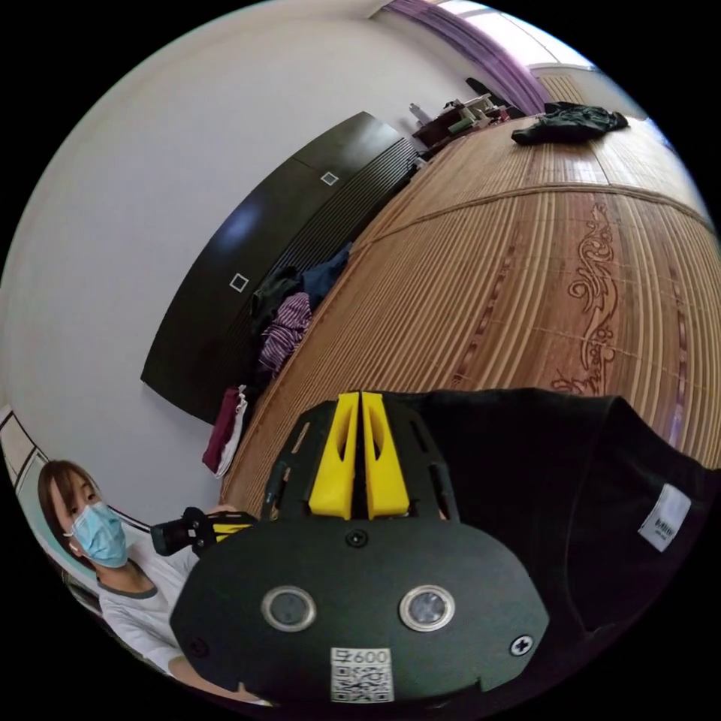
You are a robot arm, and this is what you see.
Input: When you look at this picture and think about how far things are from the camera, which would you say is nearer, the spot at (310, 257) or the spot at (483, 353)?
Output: The spot at (483, 353), it seems.
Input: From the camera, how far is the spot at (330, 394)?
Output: I'd say 16.7 inches.
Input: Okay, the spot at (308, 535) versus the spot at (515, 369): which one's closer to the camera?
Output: The spot at (308, 535) is in front.
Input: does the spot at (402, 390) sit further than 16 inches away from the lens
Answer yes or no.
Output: No
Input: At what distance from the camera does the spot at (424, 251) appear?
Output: Maybe 15.8 inches.
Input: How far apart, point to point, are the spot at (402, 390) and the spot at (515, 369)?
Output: Straight line: 5.7 inches.
